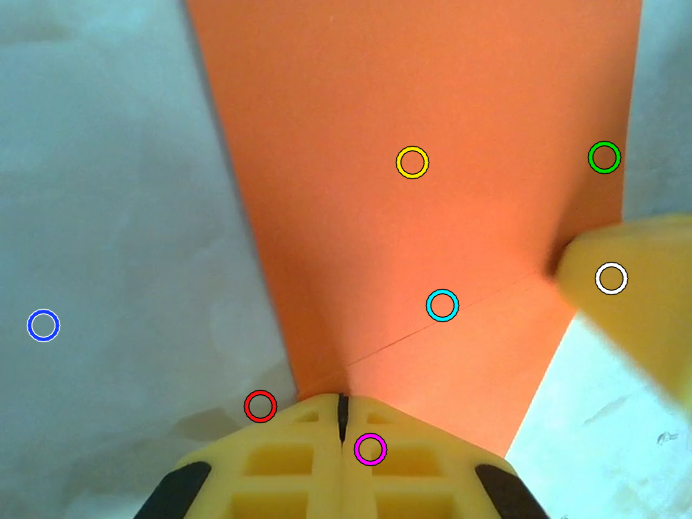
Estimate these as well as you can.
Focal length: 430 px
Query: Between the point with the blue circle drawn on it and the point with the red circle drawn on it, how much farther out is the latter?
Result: 2.0 cm.
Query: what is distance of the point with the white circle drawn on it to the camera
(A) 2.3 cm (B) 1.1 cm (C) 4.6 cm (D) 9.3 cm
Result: (D)
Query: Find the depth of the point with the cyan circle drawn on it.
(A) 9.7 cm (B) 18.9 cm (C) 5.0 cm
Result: (A)
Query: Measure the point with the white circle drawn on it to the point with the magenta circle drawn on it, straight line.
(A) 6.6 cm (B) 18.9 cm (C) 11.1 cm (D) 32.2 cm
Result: (A)
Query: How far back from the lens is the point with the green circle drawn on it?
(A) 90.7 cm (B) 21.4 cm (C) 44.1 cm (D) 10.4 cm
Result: (D)
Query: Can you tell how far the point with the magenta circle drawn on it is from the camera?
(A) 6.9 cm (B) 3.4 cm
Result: (A)
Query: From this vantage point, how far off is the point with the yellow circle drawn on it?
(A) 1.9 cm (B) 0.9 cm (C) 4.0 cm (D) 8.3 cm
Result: (D)
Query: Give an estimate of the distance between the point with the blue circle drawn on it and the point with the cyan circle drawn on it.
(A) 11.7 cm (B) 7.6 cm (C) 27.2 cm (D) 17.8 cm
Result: (B)
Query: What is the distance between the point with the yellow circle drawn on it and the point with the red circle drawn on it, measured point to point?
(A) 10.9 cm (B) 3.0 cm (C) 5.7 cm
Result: (C)
